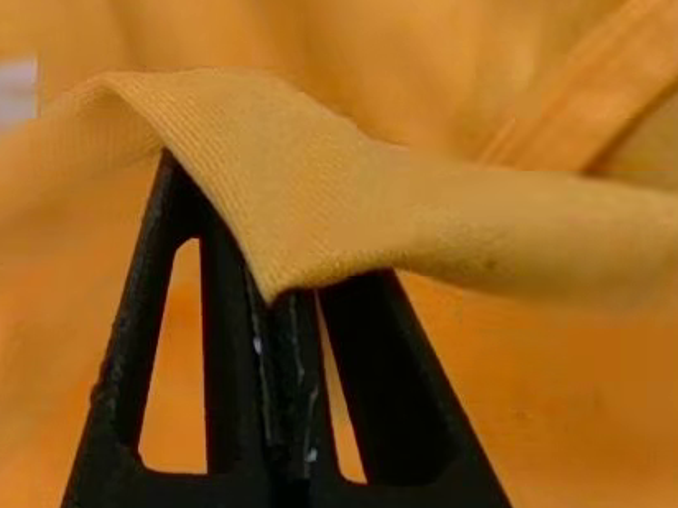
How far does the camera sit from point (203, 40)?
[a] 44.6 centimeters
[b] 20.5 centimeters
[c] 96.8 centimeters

b

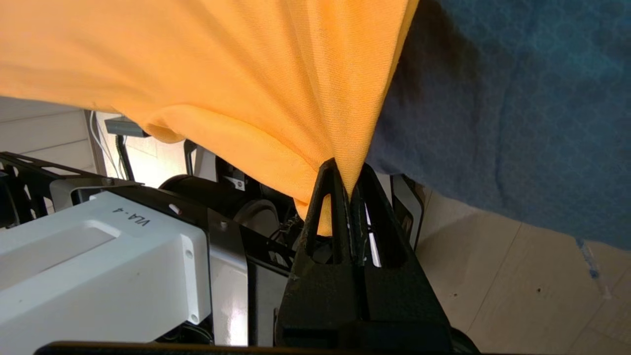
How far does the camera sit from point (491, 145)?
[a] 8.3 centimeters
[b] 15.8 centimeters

b

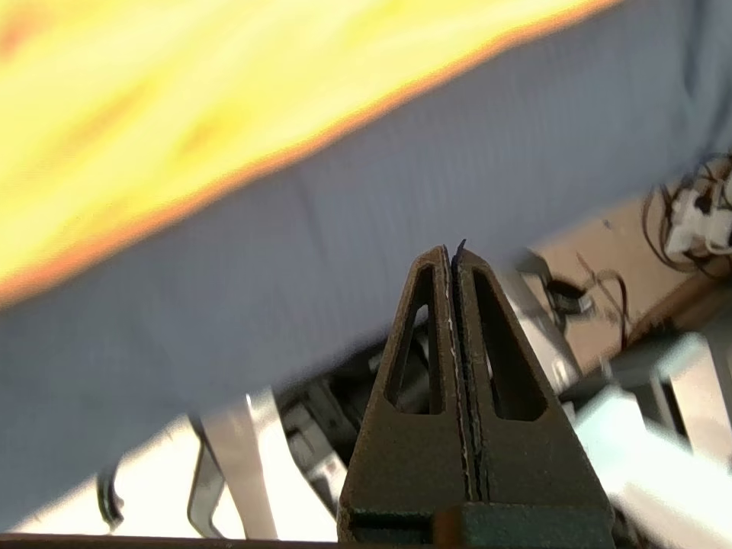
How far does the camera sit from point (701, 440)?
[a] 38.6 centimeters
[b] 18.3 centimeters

a

